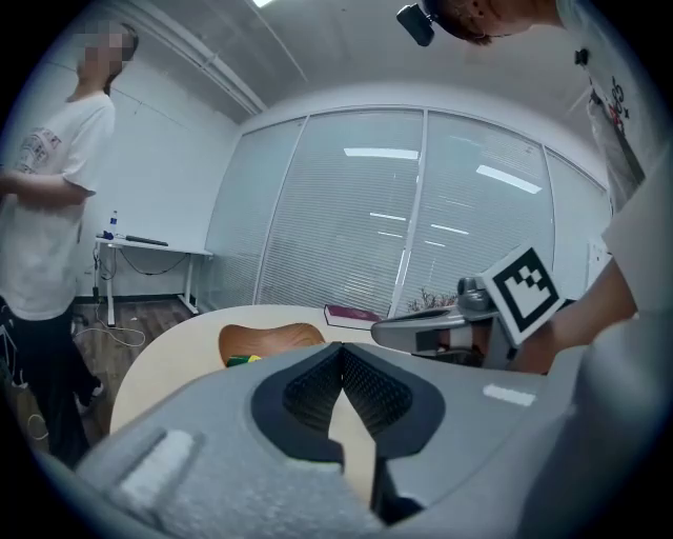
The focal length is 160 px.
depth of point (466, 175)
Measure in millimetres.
Estimated at 802 mm.
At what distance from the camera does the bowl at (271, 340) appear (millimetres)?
Its depth is about 363 mm.
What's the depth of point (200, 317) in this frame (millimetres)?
That's 403 mm.
